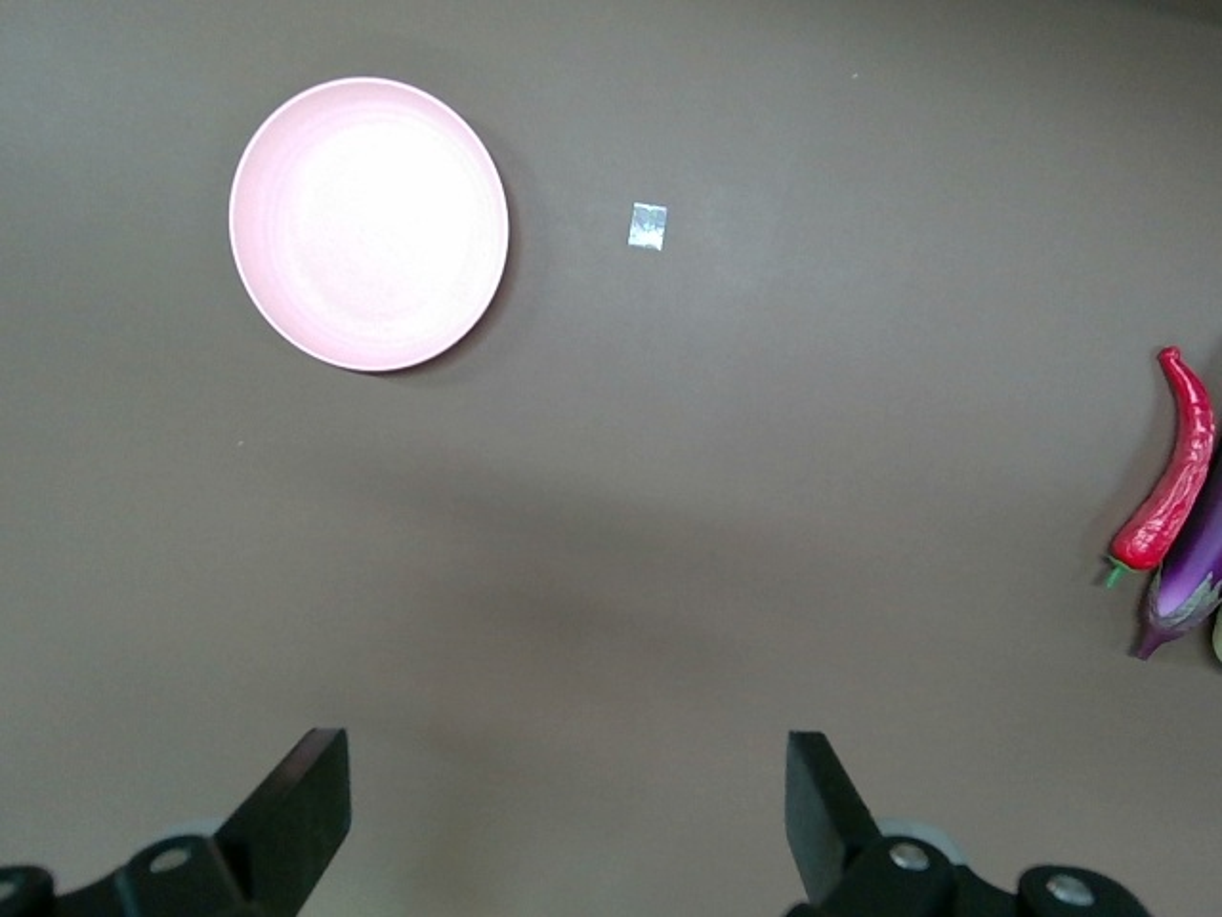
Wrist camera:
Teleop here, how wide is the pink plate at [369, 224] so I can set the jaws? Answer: 0.199m
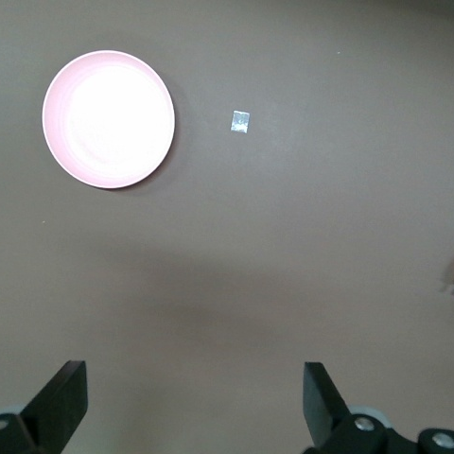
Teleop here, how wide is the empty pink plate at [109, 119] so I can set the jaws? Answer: 0.199m
